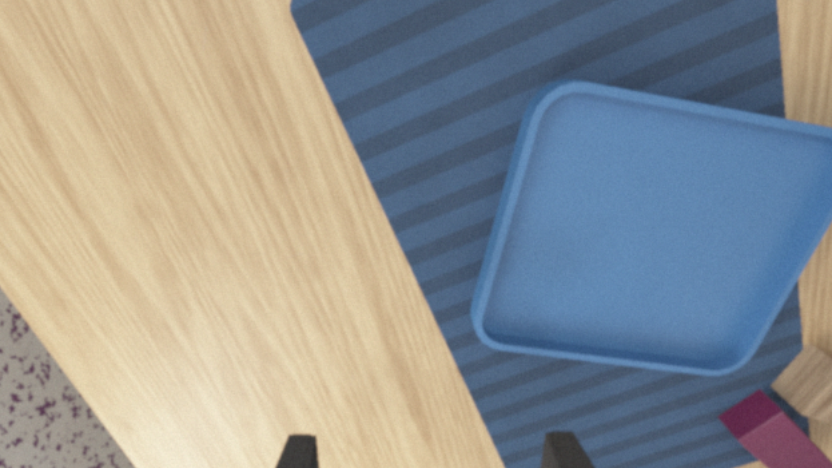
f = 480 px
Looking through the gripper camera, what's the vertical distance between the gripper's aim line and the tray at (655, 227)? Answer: up by 0.022 meters
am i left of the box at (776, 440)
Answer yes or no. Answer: yes
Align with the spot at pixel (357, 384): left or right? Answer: left
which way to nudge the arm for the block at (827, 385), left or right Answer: right
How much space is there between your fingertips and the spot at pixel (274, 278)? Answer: 0.158 meters
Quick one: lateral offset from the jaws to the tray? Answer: right by 0.134 meters
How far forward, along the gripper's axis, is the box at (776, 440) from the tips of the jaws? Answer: 0.127 meters
